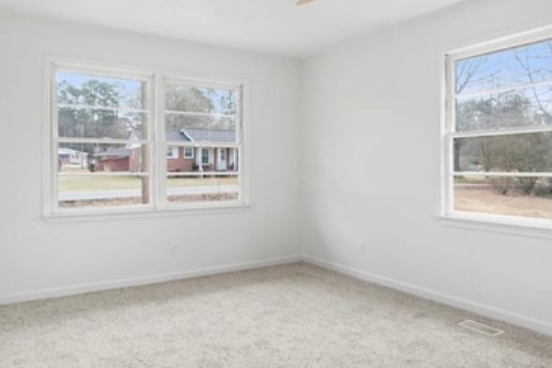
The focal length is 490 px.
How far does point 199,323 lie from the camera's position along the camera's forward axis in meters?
3.61

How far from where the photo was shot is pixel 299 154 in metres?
5.77

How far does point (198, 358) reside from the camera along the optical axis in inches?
117

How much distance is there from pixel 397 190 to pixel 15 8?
3.57 m

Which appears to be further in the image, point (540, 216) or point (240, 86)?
point (240, 86)

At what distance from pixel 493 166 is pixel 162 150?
3.07 m

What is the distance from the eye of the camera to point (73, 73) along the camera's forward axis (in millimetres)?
4509

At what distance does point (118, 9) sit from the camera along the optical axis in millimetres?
3986

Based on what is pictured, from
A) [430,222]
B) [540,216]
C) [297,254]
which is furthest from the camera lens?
[297,254]

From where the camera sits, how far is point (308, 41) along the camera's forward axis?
4947mm

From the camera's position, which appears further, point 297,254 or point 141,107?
point 297,254

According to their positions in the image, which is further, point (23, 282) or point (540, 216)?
point (23, 282)

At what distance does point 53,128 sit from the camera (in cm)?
439

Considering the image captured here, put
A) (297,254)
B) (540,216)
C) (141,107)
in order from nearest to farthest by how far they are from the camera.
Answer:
(540,216)
(141,107)
(297,254)

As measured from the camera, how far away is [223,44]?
5.08m

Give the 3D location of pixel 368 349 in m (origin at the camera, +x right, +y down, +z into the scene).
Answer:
(0.59, 1.04, 3.06)

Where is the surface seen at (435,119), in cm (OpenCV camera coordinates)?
(134, -54, 402)

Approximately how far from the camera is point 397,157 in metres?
4.40

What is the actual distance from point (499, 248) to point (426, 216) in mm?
725

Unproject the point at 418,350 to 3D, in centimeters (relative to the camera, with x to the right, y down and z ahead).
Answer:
(90, 104, 301)

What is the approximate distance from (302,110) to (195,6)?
7.05 ft

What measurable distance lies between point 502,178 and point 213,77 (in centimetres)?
305

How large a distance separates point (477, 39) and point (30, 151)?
3796 millimetres
